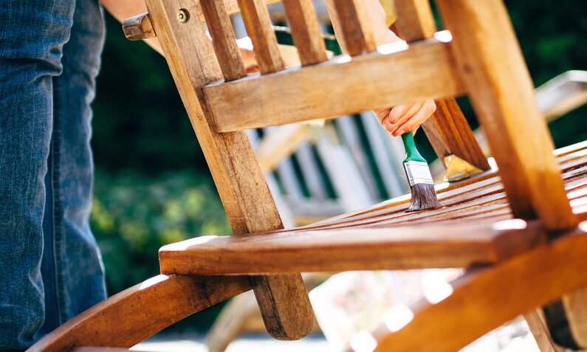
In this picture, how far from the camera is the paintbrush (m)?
1.47

